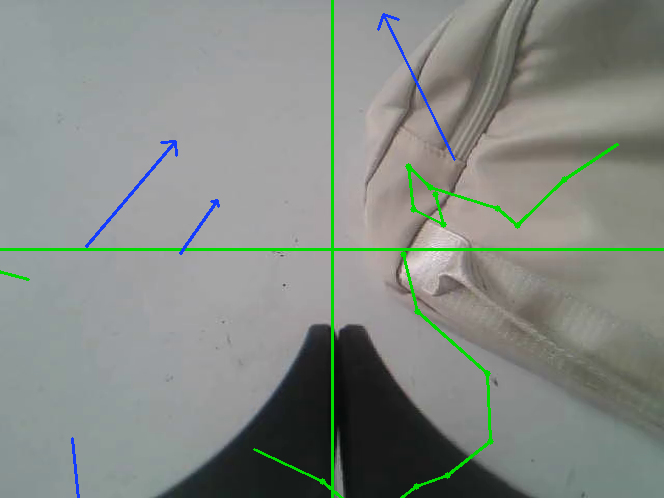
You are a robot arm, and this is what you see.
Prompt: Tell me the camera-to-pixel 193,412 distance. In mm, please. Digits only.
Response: 230

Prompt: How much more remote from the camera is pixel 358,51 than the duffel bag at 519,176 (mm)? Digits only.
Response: 251

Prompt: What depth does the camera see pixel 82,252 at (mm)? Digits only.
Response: 307

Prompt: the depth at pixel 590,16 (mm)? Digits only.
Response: 220

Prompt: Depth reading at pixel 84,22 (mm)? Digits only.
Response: 595

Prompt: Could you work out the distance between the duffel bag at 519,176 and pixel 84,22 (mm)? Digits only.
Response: 547

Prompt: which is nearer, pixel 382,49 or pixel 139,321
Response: pixel 139,321

